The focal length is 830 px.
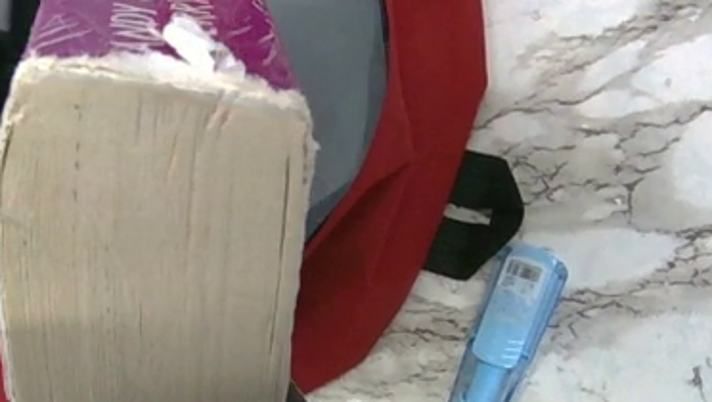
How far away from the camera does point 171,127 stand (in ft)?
0.206

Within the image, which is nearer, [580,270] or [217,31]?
[217,31]

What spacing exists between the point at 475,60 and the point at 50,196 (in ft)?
1.075

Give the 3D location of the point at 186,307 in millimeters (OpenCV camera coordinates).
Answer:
(-14, 9, 69)

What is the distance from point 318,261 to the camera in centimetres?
33.1

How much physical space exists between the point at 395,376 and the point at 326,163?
0.325 feet

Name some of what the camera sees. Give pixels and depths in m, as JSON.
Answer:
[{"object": "bag", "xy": [393, 83], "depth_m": 0.304}, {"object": "book", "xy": [154, 274], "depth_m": 0.067}]

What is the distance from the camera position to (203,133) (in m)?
0.064

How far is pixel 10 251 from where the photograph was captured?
6.3 centimetres

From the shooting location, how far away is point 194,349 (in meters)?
0.071

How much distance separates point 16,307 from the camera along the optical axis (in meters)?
0.065

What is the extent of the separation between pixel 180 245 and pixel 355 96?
0.322m

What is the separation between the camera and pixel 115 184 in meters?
0.063

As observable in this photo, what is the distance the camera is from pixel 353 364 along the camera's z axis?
0.367 m

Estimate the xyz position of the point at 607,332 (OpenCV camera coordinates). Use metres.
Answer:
(0.095, 0.051, 0.340)

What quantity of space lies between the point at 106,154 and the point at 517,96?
0.335 m

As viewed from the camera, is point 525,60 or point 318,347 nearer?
point 318,347

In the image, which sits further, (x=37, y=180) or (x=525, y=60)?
(x=525, y=60)
